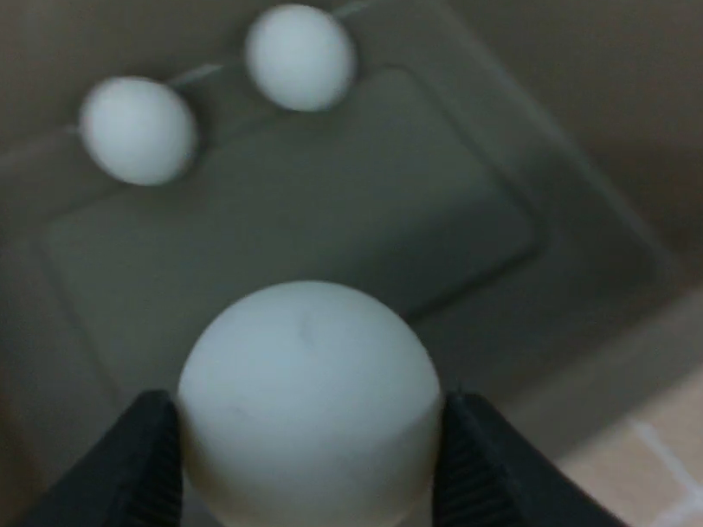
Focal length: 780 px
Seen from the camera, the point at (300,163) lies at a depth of 29 cm.
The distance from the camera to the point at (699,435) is 26 cm.
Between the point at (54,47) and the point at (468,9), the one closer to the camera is the point at (54,47).
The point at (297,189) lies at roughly 29 cm from the camera.
